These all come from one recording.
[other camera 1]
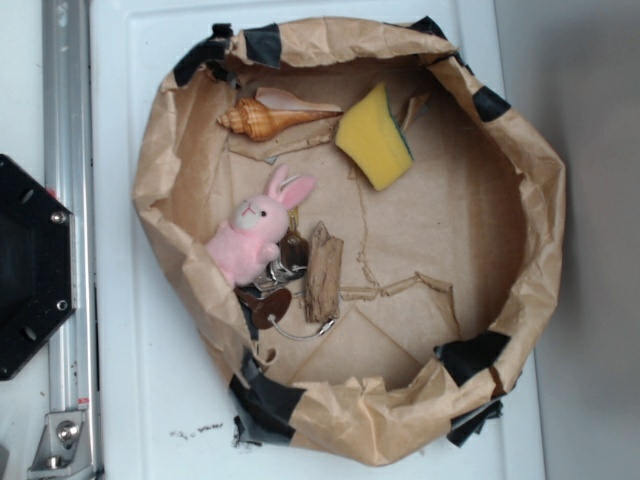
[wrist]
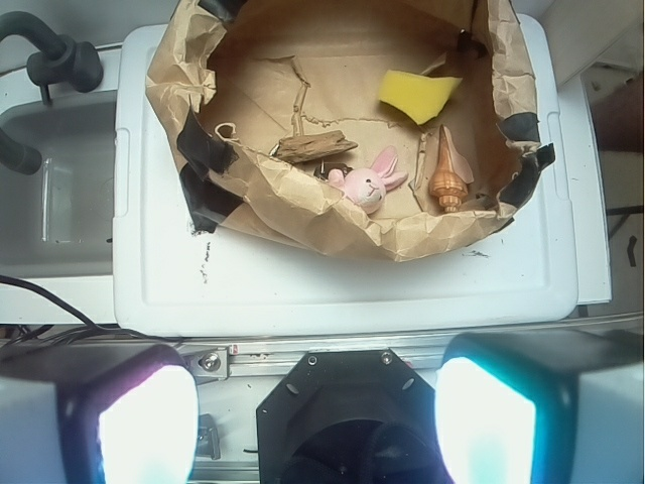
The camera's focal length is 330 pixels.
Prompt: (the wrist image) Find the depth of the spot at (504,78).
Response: 20.5 centimeters

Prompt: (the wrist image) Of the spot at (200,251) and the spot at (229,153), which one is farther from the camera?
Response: the spot at (200,251)

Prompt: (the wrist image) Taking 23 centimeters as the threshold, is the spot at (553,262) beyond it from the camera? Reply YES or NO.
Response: YES

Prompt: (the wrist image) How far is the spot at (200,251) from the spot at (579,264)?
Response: 35.9 centimeters

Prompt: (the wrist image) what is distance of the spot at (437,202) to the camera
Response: 29.4 centimeters

